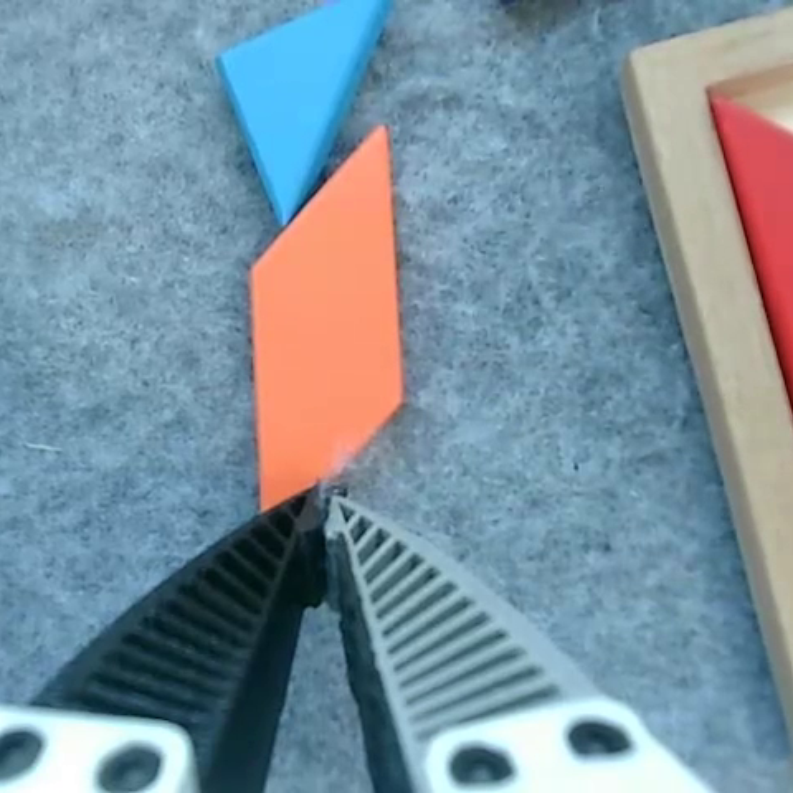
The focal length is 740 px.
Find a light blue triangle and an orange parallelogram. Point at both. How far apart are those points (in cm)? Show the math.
Light blue triangle: at (304, 83), depth ≈ 12.9 cm
Orange parallelogram: at (326, 339), depth ≈ 12.4 cm
Offset across the image ≈ 4.5 cm
Depth offset = 12.9 − 12.4 = 0.5 cm
Distance = √(offset across the image² + depth offset²) = √(4.5² + 0.5²) = 4.5 cm
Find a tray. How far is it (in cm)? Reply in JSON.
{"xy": [693, 331], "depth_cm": 12.0}
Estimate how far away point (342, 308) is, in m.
0.124
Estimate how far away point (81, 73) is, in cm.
14.1
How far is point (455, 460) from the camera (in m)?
0.129
